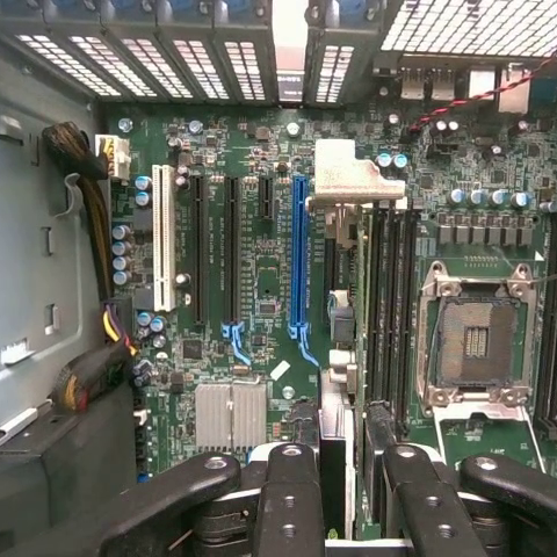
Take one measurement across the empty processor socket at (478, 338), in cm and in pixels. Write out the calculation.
True size ≈ 6.2 cm
Endpoints: (478, 291), (478, 385)
Size in pixels = 385 - 291 = 94 px
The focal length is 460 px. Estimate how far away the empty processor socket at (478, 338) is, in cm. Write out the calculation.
Distance from the camera = focal length × true size / size in pixels = 460 × 6.2 / 94 = 30.3 cm
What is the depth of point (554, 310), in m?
0.293
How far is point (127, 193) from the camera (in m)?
0.276
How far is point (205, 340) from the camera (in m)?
0.290
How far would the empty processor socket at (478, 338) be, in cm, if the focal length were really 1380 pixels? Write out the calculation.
Distance from the camera = focal length × true size / size in pixels = 1380 × 6.2 / 94 = 91.0 cm
